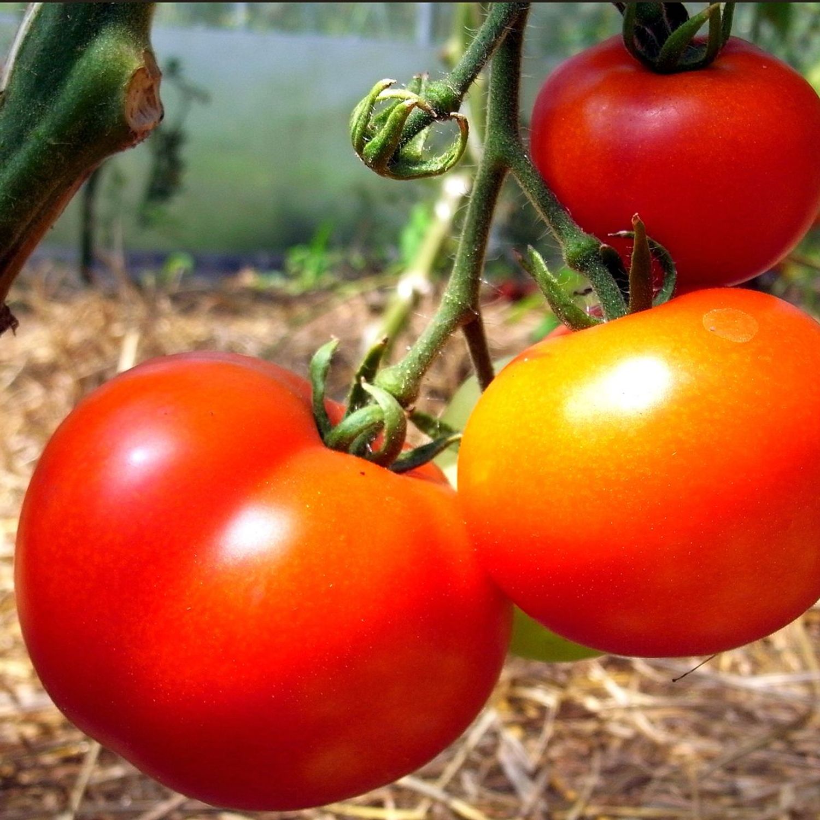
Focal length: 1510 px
**Identify whichever of the surface at (468, 279) and the curled sepal at (393, 137) lies farther from the camera.**
The surface at (468, 279) lies farther out.

**How far does the camera sit from the red tomato at (250, 591)?**
24.1 cm from the camera.

**Judge whether the green calyx at (372, 416) lies more than 21 cm away from the camera. Yes or no?**
Yes

**So how far away from us is the surface at (362, 391) in this picture?**
Estimated at 27.5 cm.

**I'm checking: the surface at (504, 131) further than 20 cm from the camera? Yes or no?**
Yes

